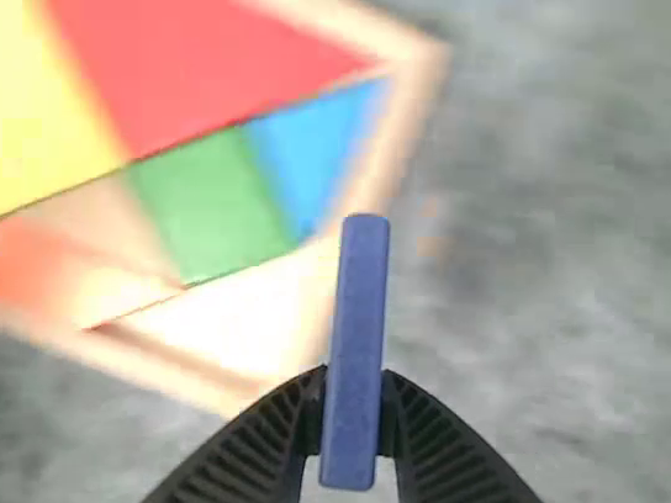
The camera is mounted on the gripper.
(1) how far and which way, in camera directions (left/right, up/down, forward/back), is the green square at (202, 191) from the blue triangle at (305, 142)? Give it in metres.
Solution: 0.028 m left; 0.012 m down; 0.005 m forward
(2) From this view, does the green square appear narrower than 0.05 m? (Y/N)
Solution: Y
